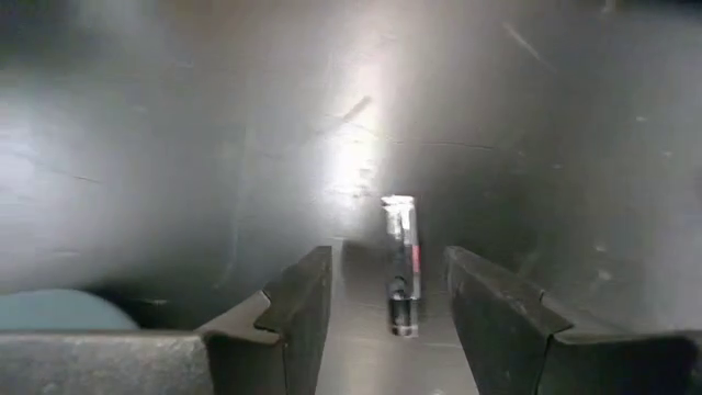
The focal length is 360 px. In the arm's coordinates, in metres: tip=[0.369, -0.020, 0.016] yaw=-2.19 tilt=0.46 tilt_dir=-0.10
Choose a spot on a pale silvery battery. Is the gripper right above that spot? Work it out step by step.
Pale silvery battery: pixel (399, 236)
Spot straight below the gripper: (393, 258)
Offset right in the picture: about 0.002 m
Offset up in the picture: about 0.008 m
Picture right, in the arm's axes = (cos(yaw), sin(yaw)) = (cos(-2.19), sin(-2.19)) = (-0.580, -0.814)
Picture up, in the arm's axes = (-sin(yaw), cos(yaw)) = (0.814, -0.580)
Move = offset right * picture right + offset up * picture up = 0.002 * (-0.580, -0.814) + 0.008 * (0.814, -0.580) = (0.005, -0.006) m
Target = tip + move = (0.369, -0.020) + (0.005, -0.006) = (0.374, -0.026) m
Length of the move = sqrt(0.005^2 + (-0.006)^2) = 0.008 m
Lined up (within 0.02 m)? 0.008 < 0.02, so yes
